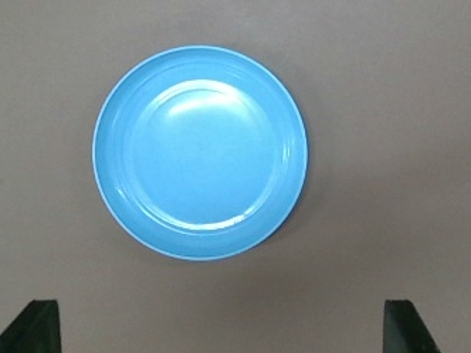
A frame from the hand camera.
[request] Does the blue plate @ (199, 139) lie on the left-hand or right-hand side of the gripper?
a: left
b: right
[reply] a
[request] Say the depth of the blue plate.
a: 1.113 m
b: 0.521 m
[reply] b
